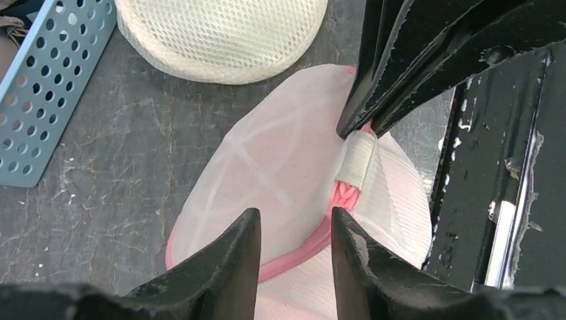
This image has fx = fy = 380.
Input: Range to the point at [377, 43], in cm? Roughly is fine.
Output: 16 centimeters.
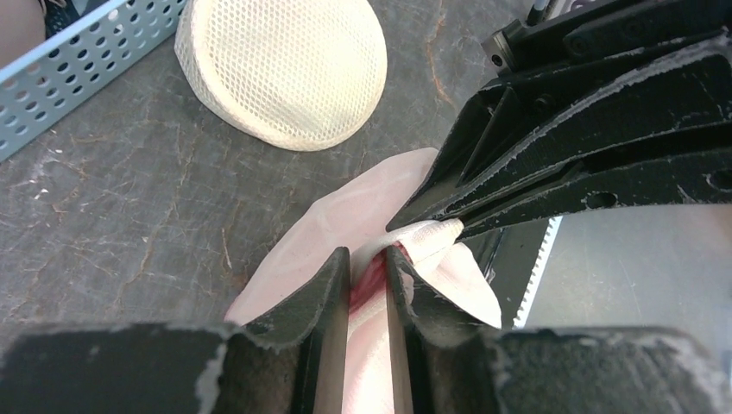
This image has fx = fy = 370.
Input: Range to the point at [191, 213], in cm? Roughly is fine.
Output: 30 centimeters.
